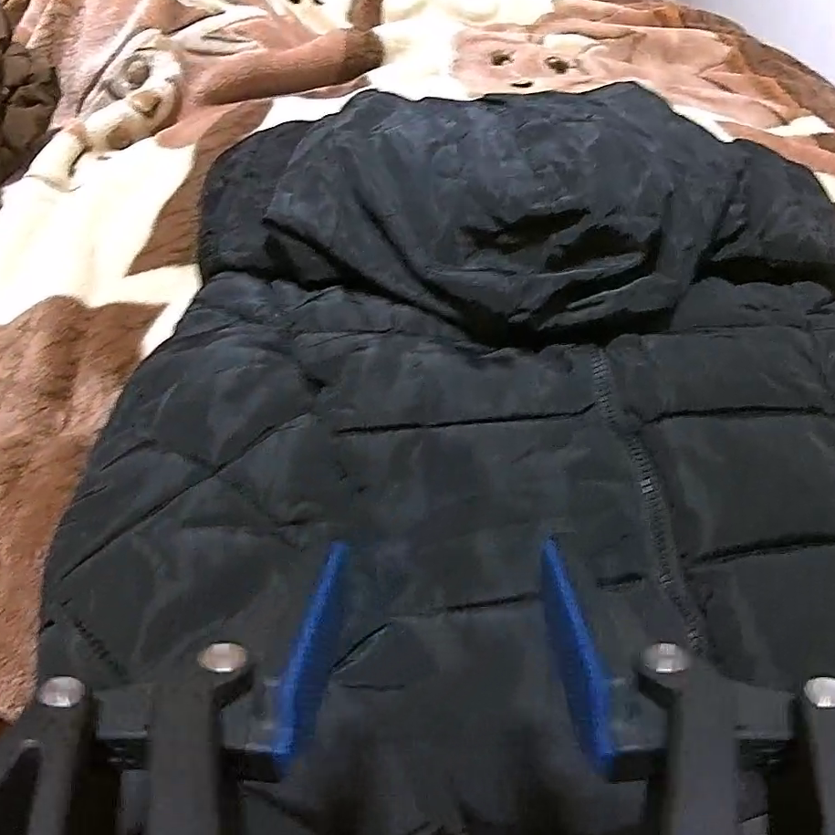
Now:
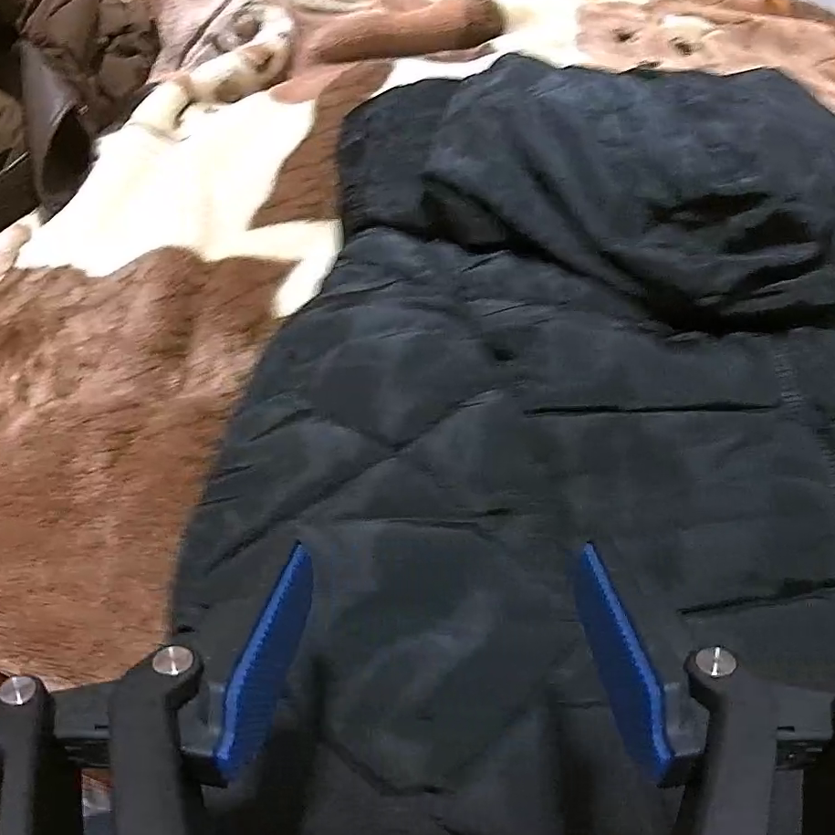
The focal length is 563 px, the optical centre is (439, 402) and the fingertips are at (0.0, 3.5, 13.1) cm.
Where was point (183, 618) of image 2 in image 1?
[47, 617]
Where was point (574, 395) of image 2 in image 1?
[380, 415]
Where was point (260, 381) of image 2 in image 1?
[116, 418]
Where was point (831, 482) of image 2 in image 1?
[638, 481]
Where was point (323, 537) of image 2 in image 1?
[150, 548]
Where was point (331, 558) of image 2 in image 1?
[156, 565]
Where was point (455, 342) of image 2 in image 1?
[276, 374]
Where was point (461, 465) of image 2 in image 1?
[270, 483]
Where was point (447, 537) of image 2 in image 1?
[254, 544]
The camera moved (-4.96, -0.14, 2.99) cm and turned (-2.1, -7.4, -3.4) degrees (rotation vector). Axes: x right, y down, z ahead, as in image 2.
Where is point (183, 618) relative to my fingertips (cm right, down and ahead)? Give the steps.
Match in image 1: (47, 617)
Lens distortion: too large to triangulate
Estimated depth ≈ 15.2 cm
Right of the camera ≈ -7.9 cm
Down from the camera ≈ 6.7 cm
From the fingertips = (right, down, depth) - fingertips = (-7.9, 6.7, 15.2) - (0.0, 3.5, 13.1) = (-7.9, 3.2, 2.1) cm
Would closing now pinch that exact spot? no
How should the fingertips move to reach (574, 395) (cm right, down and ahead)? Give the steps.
Match in image 1: (380, 415)
Lens distortion: small
With the camera's turn undone = (380, 415) rotated by (2.1, 7.4, 3.4) degrees = (453, 393)
Disparity in x = 453 - 574 = -121 px
Pixels from centre = 453 - 439 = 14 px
Depth = (focal length * move right - pixels from centre * move ahead) / disparity = (563 * (-4.96) - 14 * 2.99) / (-121) = (-2792.48 - 41.86) / (-121) = -2834.34 / (-121) = 23.4 cm
Right of the camera = (x - centre x) * depth / focal length = (574 - 439) * 23.4 / 563 = 5.6 cm
Down from the camera = (y - centre y) * depth / focal length = (395 - 402) * 23.4 / 563 = -0.3 cm
From the fingertips = (right, down, depth) - fingertips = (5.6, -0.3, 23.4) - (0.0, 3.5, 13.1) = (5.6, -3.8, 10.3) cm
Would closing now pinch that exact spot? no
